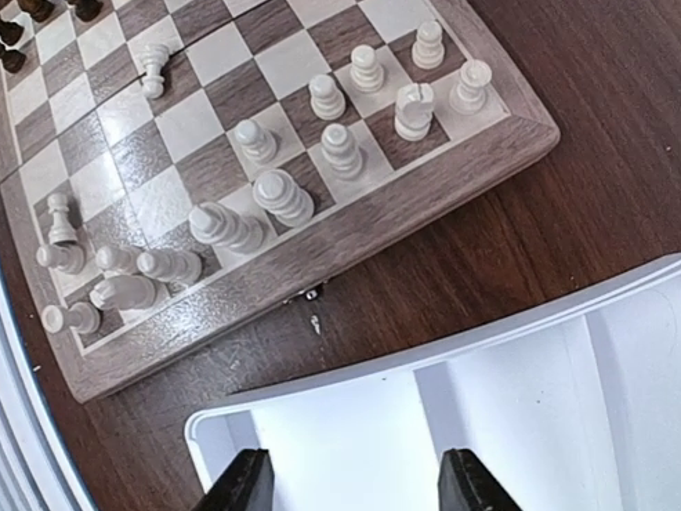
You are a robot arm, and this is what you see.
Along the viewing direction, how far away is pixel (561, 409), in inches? Approximately 8.4 in
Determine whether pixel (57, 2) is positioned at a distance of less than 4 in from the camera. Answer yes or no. No
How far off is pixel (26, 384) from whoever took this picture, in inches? Approximately 9.8 in
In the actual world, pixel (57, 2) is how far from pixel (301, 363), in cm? Approximately 28.3 cm
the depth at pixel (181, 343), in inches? Approximately 8.5 in
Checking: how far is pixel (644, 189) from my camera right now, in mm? Approximately 220 mm
